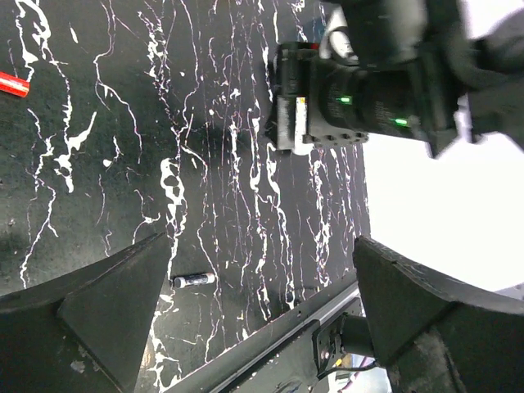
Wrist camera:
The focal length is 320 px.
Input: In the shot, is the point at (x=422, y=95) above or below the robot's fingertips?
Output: Above.
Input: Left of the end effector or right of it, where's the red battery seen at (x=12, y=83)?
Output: Left.
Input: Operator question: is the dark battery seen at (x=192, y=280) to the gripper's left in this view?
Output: Yep.
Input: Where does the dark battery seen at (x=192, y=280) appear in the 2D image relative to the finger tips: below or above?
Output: Below.
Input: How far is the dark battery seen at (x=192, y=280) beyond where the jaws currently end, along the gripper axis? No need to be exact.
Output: About 2 in.
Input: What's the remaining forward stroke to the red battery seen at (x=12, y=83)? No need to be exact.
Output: About 4 in.
